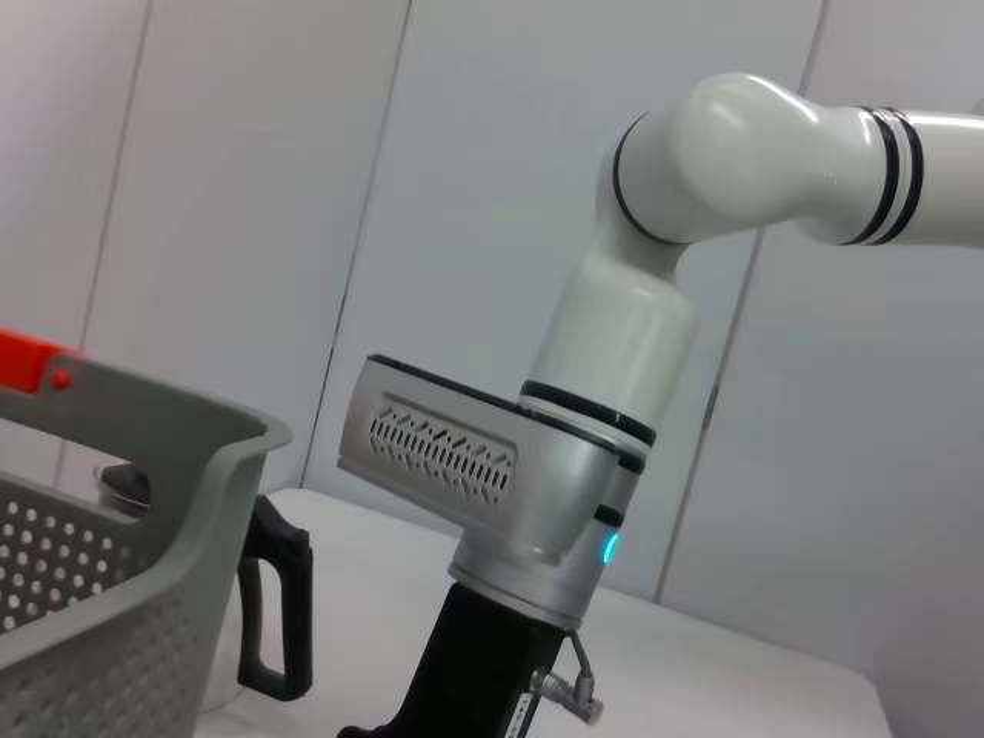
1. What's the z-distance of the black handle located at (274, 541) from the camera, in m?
About 0.498m from the camera.
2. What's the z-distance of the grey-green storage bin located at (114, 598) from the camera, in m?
About 0.266m from the camera.
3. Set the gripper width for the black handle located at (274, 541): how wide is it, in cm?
4.0cm
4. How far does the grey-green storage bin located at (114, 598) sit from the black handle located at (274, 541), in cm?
roughly 23.4cm
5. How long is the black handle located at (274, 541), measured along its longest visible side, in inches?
It comes to about 4.1in.
